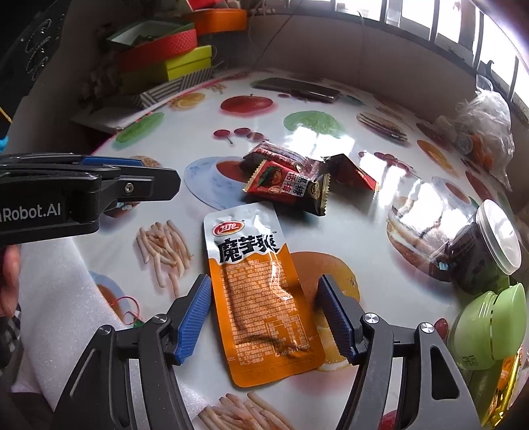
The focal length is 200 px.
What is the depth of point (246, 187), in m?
0.16
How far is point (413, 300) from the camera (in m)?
0.11
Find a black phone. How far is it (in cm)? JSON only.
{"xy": [298, 88], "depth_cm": 32.2}
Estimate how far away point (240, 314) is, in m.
0.11
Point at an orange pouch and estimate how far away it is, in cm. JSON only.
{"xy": [270, 339], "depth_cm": 9.8}
